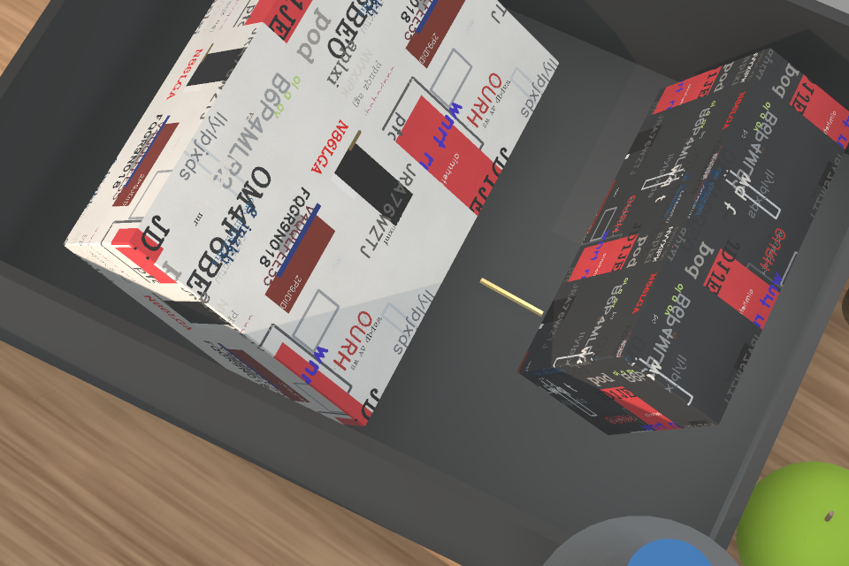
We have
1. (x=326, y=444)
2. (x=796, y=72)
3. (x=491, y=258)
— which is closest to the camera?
(x=326, y=444)

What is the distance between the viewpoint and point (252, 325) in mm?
863

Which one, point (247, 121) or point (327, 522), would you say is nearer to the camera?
point (247, 121)

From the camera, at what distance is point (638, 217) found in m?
0.92

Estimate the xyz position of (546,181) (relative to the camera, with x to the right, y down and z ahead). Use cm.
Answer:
(6.5, -5.4, 100.2)

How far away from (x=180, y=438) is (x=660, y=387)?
25.2 cm

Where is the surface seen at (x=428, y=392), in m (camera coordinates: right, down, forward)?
(0.002, 0.056, 0.957)

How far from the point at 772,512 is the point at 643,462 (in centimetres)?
8.7

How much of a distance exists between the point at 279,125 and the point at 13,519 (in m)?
0.24

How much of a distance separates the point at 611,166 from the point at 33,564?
36.5 centimetres

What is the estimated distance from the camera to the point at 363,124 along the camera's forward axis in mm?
901

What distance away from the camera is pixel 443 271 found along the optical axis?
931 mm

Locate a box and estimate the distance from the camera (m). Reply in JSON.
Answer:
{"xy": [690, 248], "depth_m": 0.869}

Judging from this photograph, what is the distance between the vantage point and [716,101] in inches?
36.20

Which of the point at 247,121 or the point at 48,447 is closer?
the point at 247,121

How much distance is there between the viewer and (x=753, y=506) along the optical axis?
88.7cm

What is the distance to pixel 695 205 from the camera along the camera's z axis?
87.3 cm

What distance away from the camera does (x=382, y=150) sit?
0.91 m
